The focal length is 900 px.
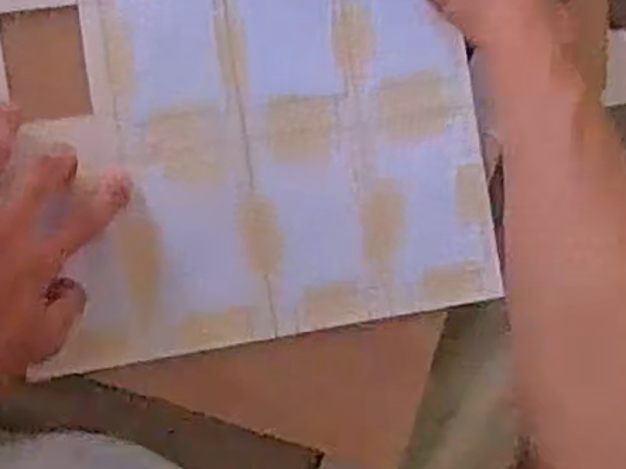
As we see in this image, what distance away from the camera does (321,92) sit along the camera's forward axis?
51.1 cm

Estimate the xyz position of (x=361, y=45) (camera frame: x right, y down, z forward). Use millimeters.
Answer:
(27, -109, 516)

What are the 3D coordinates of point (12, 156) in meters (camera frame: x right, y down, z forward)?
(-0.146, -0.038, 0.425)

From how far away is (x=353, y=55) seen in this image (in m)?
0.52

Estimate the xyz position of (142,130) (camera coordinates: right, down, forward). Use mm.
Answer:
(-95, -57, 489)

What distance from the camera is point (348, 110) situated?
0.52 m

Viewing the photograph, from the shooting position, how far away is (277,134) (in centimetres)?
50.6

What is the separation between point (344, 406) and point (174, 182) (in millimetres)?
160

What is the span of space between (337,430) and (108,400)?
0.429 feet

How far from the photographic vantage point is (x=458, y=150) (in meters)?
0.52

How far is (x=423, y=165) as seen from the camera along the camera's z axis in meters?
0.52

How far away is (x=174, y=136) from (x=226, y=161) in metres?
0.03

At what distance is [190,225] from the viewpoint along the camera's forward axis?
49.7 centimetres

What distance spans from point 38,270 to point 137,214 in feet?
0.28

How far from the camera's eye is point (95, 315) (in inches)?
19.04

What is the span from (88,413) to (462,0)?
11.37 inches

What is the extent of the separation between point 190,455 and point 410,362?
136mm

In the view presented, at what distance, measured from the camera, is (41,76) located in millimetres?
475
